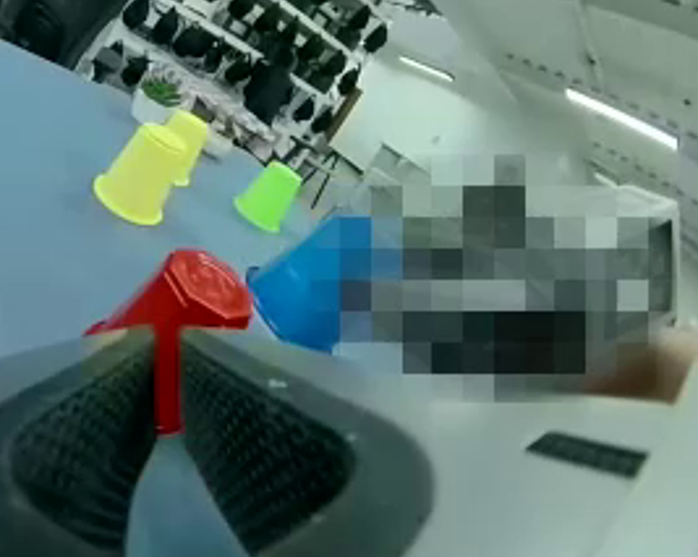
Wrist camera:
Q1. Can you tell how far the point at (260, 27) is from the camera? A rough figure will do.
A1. Approximately 93 inches.

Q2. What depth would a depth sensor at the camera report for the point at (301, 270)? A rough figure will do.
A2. Approximately 9 inches.

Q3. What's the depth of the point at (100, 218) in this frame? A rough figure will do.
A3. Approximately 11 inches.

